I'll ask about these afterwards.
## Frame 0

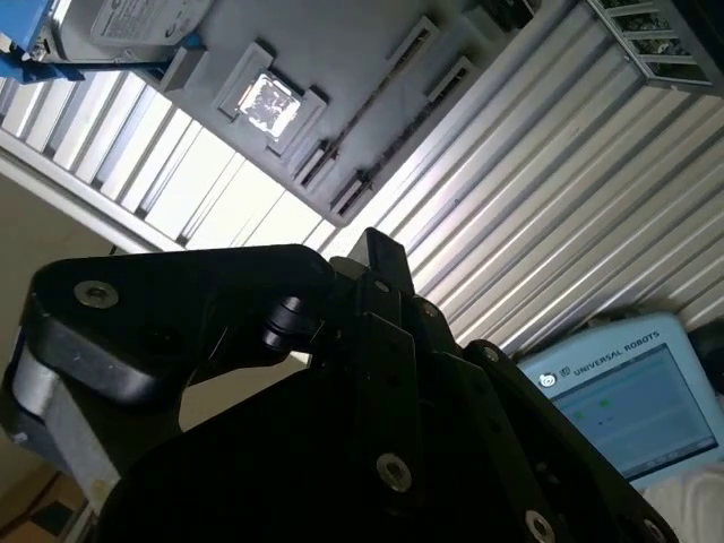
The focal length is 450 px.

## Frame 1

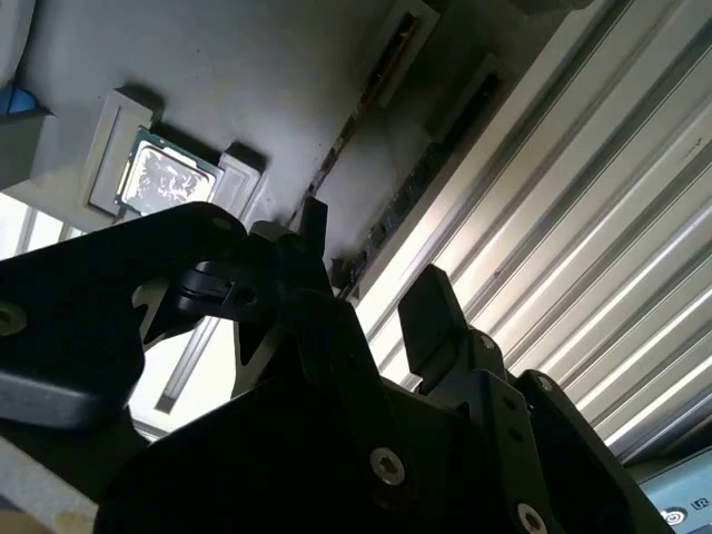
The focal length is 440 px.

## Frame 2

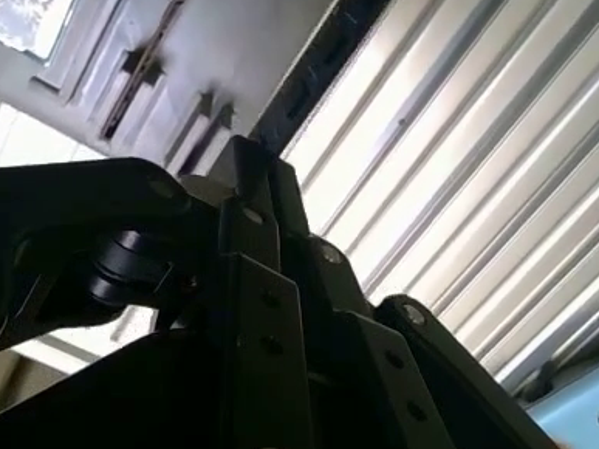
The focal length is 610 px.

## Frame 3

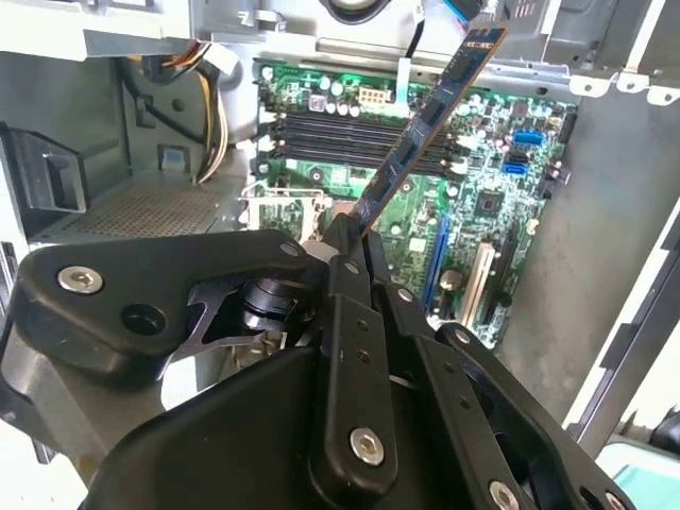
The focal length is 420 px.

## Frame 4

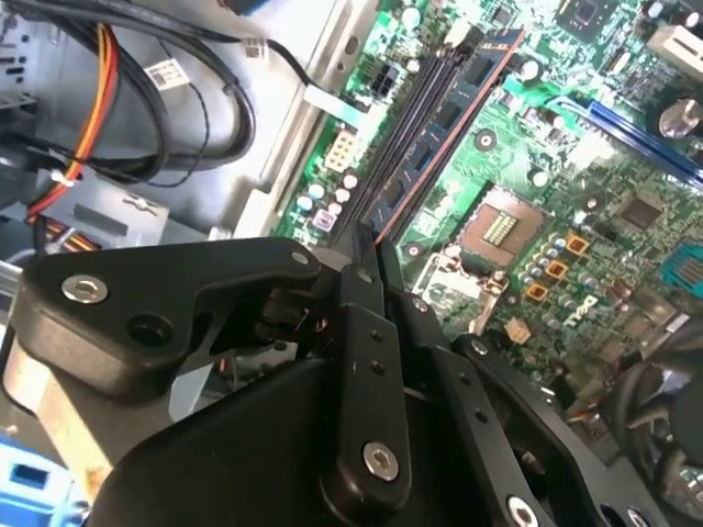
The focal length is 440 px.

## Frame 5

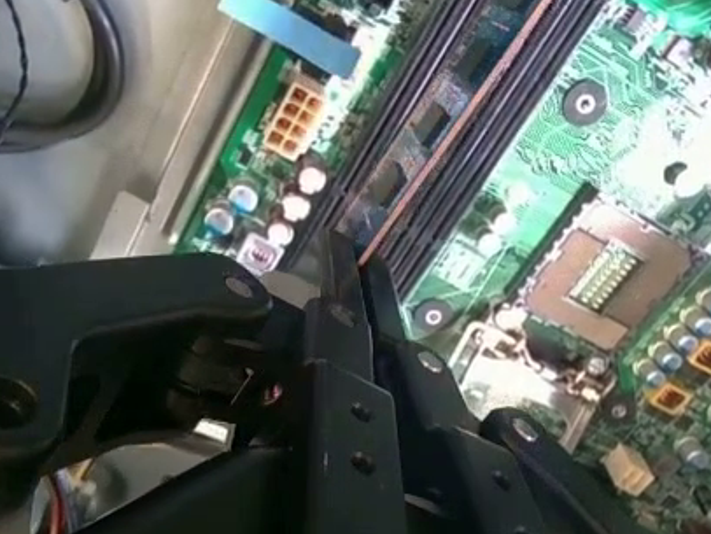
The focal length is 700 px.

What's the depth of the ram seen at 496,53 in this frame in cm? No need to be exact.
about 18 cm
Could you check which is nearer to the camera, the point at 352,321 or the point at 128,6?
the point at 352,321
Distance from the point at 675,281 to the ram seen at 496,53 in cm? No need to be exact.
about 9 cm
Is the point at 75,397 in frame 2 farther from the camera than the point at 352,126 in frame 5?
no
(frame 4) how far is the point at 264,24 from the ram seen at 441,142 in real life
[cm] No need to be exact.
about 13 cm
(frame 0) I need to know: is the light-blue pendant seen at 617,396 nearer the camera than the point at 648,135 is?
no
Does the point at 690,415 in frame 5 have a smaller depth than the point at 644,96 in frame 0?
yes
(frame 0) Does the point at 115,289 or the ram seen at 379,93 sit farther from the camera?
the ram seen at 379,93
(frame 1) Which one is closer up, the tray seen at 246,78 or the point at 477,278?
the tray seen at 246,78
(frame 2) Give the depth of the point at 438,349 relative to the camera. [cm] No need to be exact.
about 11 cm
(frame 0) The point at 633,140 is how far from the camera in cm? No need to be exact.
about 35 cm
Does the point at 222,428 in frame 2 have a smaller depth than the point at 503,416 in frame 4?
yes
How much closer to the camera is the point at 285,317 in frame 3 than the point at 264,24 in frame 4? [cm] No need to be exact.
11 cm
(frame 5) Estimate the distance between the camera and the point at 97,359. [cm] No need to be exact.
about 9 cm
